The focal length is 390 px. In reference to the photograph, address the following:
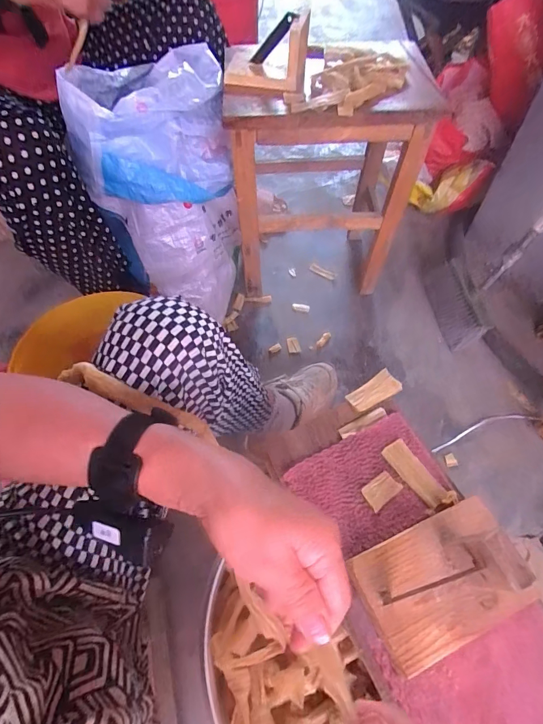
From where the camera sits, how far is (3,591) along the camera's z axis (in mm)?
282

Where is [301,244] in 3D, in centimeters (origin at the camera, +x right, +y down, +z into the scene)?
(8.8, -34.8, 114.3)

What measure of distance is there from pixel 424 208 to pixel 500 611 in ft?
3.284

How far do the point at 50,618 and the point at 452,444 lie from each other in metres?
0.696

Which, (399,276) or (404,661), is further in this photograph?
(399,276)

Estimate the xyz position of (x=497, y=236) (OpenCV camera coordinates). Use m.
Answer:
(0.577, -0.320, 0.983)

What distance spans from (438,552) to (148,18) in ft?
3.258

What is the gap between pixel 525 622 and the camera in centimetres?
33.0

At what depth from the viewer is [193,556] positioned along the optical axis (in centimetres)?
63.9

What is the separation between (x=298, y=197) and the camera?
124.4cm

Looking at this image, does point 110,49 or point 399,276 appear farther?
point 399,276

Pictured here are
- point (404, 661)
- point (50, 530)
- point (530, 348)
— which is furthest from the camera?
point (530, 348)

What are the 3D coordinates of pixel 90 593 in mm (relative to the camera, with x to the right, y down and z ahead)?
(-156, 199, 332)

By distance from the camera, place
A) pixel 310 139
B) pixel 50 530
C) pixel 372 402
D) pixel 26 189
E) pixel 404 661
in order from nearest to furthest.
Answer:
1. pixel 404 661
2. pixel 50 530
3. pixel 372 402
4. pixel 26 189
5. pixel 310 139

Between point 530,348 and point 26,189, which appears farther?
point 530,348

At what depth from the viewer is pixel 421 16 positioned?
54.17 inches

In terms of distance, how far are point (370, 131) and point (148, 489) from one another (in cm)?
62.1

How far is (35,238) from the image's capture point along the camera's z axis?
589 mm

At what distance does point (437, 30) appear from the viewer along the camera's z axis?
1289 mm

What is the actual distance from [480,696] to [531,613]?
0.081 meters

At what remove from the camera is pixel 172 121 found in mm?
631

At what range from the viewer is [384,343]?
0.894 m

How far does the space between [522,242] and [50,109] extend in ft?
3.054
